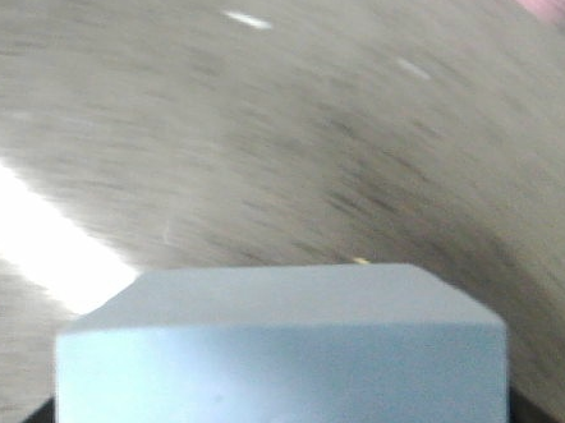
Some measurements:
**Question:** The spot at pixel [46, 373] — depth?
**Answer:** ~18.8 cm

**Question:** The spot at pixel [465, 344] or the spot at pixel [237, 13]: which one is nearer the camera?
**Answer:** the spot at pixel [465, 344]

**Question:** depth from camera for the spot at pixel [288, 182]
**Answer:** ~19.5 cm

